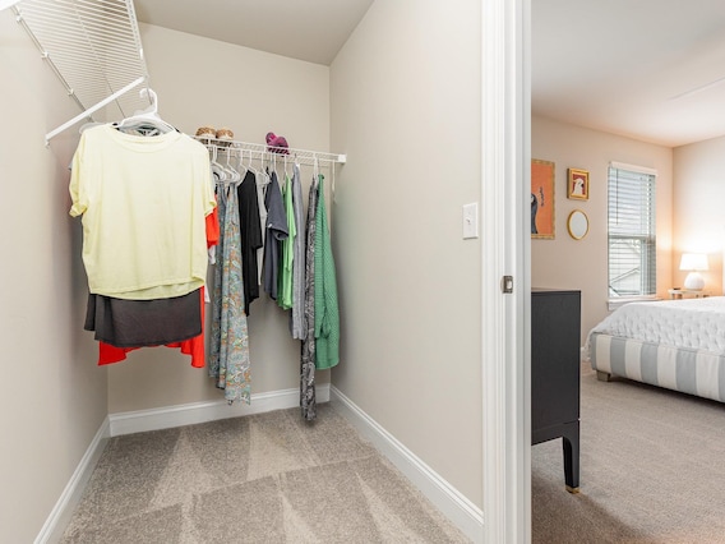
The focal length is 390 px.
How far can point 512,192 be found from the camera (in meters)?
1.25

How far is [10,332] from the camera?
1.13 meters

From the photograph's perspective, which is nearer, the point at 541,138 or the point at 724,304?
the point at 724,304

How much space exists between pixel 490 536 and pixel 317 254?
5.31 feet

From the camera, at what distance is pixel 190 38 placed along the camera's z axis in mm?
2440

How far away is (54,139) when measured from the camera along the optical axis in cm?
151

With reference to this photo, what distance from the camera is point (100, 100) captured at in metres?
2.03

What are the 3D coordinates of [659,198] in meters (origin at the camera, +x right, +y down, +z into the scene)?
(3.73, -0.92, 4.86)

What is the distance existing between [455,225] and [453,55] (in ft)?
2.11

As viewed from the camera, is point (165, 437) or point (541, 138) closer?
point (165, 437)

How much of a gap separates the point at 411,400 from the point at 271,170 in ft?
5.12

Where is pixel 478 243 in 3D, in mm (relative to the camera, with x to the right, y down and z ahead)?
(405, -101, 1366)

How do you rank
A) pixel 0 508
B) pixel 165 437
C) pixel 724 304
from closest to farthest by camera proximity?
1. pixel 0 508
2. pixel 165 437
3. pixel 724 304

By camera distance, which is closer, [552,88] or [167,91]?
[167,91]

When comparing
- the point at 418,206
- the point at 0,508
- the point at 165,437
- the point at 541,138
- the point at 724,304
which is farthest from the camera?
the point at 541,138

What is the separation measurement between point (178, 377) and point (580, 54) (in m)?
3.52

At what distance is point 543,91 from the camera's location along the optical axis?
341 cm

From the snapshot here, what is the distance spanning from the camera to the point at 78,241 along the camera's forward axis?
1.79m

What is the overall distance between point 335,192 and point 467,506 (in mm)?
1982

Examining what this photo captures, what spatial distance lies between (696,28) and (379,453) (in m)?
3.29

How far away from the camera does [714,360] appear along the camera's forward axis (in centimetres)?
272

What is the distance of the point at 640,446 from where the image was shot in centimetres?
215

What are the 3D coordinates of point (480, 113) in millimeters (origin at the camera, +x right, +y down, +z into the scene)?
(406, -546, 1338)
